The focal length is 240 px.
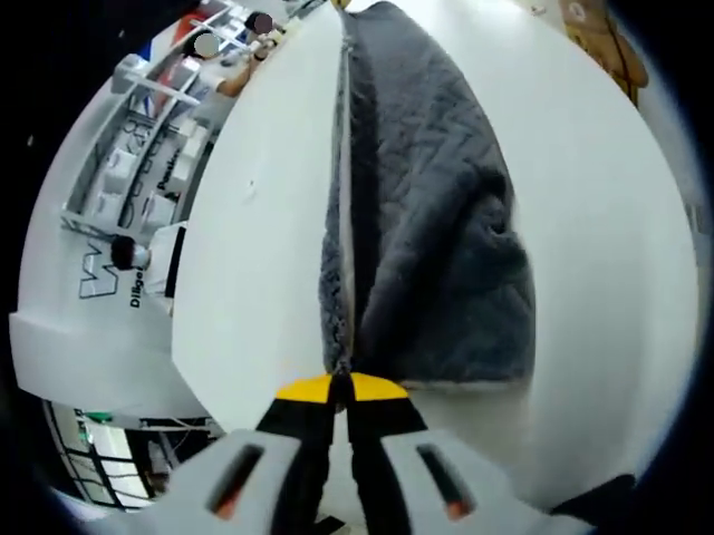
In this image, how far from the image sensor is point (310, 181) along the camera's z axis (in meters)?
0.286

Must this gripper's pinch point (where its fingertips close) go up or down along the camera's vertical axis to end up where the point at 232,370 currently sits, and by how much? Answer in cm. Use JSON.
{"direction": "down", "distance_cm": 11.9}

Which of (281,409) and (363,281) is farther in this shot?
(363,281)

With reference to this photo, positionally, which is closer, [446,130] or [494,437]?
[494,437]

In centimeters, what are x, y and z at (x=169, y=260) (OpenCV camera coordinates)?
(-111.0, -4.5, 110.9)

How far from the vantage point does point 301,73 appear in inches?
17.64

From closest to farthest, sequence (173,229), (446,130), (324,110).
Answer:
(446,130) → (324,110) → (173,229)

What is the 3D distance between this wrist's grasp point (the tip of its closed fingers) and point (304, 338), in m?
0.123

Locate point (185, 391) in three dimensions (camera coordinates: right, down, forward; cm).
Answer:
(-162.3, 121.7, 162.2)

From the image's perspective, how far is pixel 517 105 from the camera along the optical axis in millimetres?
137

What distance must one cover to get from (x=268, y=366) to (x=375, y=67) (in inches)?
17.22

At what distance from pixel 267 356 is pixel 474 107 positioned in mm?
357

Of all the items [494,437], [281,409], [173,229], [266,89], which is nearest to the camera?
[281,409]

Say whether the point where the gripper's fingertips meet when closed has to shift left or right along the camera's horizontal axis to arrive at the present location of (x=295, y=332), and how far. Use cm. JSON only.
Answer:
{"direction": "left", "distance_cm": 5.9}

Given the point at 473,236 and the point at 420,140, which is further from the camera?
the point at 420,140

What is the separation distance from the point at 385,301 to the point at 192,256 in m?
0.687

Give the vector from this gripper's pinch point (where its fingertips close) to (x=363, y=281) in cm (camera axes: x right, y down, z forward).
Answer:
(1.1, -4.0, 5.6)

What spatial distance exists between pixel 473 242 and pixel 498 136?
107mm

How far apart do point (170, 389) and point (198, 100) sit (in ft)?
9.783

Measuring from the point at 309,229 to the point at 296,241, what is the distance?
2.5cm

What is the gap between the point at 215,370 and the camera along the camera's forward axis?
369 mm

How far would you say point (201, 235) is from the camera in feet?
1.889

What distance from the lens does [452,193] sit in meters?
0.142

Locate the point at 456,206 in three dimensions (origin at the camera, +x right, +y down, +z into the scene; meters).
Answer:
(0.071, -0.041, 0.143)

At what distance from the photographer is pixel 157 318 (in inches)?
63.06

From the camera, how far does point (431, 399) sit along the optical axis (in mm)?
142

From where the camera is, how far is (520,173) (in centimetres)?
13.5
